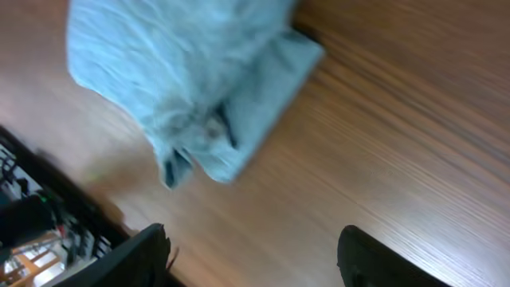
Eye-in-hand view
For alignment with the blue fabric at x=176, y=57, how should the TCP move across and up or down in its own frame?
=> left: 6.3 cm, up: 4.7 cm
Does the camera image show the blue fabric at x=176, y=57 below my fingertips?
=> no
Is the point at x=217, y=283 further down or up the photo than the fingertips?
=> down
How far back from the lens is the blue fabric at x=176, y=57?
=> approximately 21.0 cm
